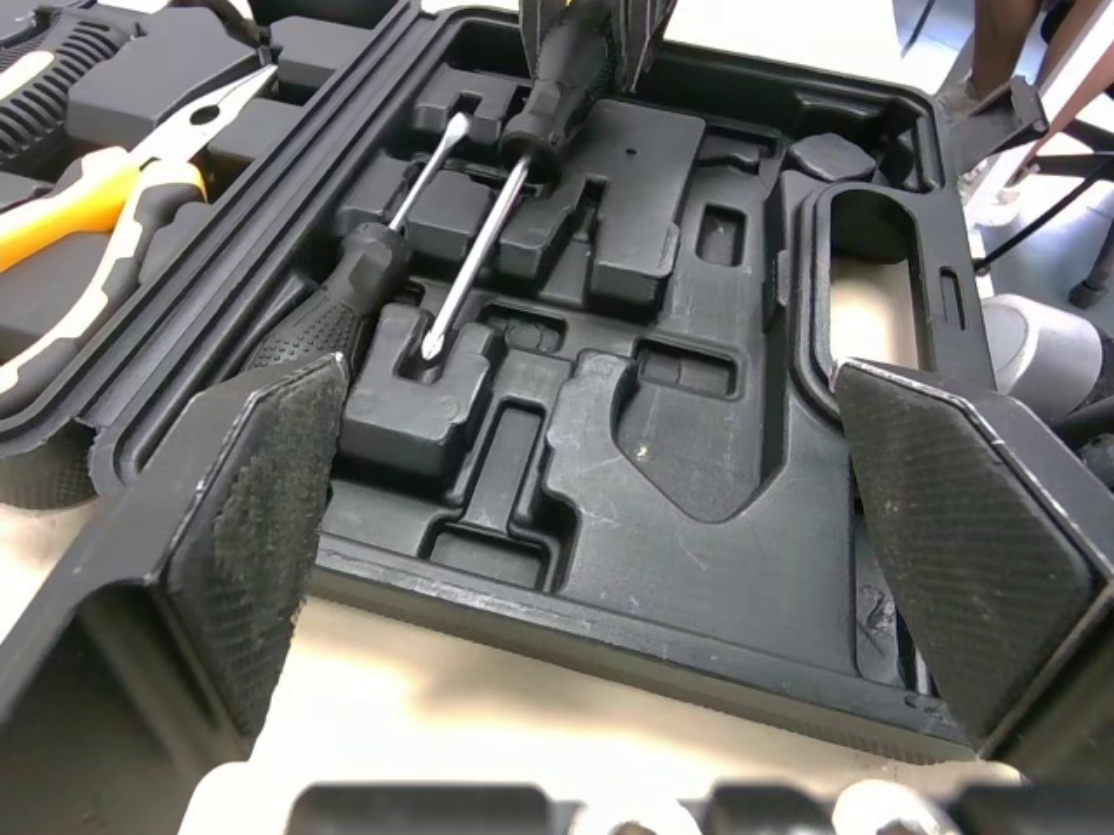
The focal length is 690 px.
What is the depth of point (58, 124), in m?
0.21
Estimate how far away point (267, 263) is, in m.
0.17
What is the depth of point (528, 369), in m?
0.18
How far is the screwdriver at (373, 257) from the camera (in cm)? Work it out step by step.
True size ≈ 1.8 cm
Edges: (348, 236), (402, 280)
Size in the image = √((402 - 348)² + (280 - 236)²) = 70 px
Distance from the camera = focal length × true size / size in the image = 690 × 1.8 / 70 = 17.7 cm
